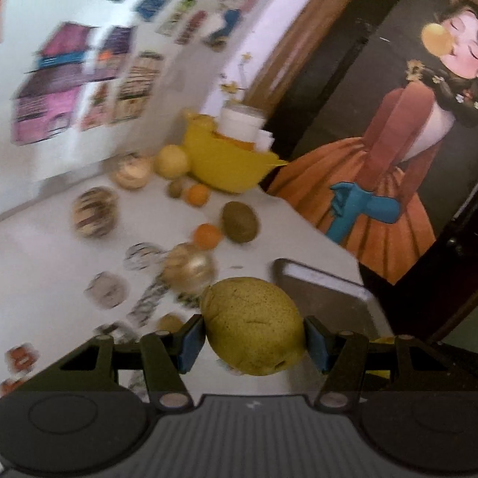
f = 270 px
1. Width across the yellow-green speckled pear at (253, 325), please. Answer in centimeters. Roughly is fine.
Approximately 5 cm.
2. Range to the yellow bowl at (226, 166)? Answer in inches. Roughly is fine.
Looks like 17 in.
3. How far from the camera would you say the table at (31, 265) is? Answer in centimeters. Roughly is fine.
Roughly 17 cm.
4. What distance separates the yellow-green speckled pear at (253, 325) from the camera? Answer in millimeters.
Roughly 126 mm from the viewpoint.
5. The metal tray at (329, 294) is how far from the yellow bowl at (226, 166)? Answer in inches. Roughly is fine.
Looks like 10 in.
